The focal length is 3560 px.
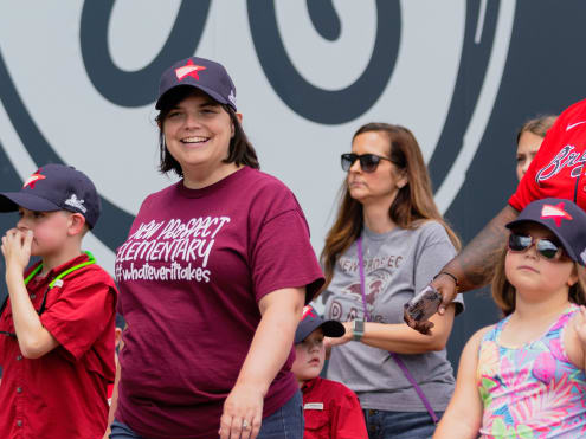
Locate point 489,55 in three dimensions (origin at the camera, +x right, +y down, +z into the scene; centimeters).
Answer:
(93, -78, 1689)

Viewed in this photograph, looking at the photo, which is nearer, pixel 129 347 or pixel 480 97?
pixel 129 347

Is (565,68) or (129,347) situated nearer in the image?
(129,347)

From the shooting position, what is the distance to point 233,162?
10173 millimetres

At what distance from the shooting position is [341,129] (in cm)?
1617

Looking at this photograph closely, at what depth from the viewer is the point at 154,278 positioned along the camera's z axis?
9.64 metres

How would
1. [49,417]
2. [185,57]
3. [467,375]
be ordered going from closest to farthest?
[467,375] → [49,417] → [185,57]

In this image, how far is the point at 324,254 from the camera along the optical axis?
13.8 m

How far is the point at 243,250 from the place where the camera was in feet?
31.4

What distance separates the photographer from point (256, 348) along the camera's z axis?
9.22m

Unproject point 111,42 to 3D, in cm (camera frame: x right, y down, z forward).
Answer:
(-77, -76, 1526)

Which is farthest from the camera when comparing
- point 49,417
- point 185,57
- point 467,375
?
point 185,57

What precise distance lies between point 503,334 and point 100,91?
6.03 m

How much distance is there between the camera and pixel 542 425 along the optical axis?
901 centimetres

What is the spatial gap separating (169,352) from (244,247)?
0.34m

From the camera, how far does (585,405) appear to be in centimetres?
907

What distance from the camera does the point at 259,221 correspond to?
9644mm

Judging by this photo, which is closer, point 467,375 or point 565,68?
point 467,375

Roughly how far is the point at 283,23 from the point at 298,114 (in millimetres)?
414

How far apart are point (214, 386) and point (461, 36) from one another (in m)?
7.39

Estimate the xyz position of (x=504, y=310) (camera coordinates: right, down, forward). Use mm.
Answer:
(576, 248, 9677)

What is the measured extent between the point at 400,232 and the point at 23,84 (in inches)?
84.4

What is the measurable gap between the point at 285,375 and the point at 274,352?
2.30 ft
